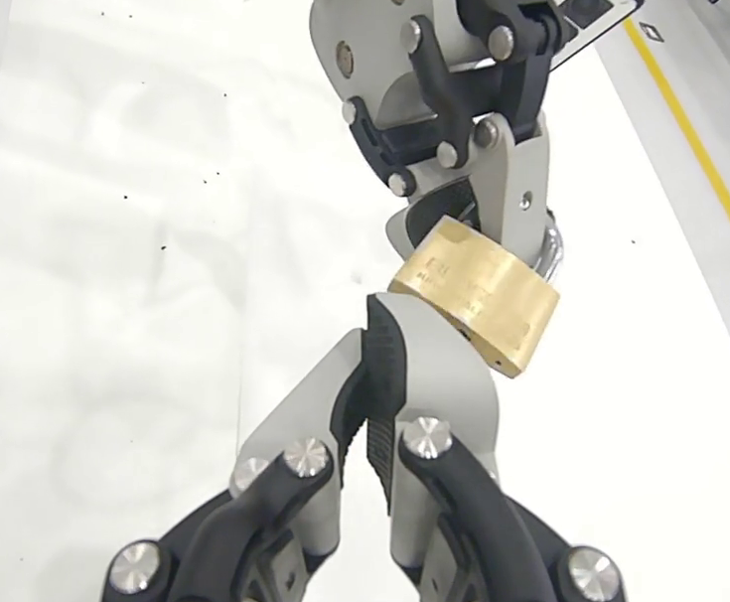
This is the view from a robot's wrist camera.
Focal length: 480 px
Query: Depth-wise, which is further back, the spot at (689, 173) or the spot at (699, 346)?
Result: the spot at (689, 173)
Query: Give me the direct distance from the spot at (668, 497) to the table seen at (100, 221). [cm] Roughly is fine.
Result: approximately 44 centimeters
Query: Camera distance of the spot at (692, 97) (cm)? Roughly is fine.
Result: approximately 216 centimeters
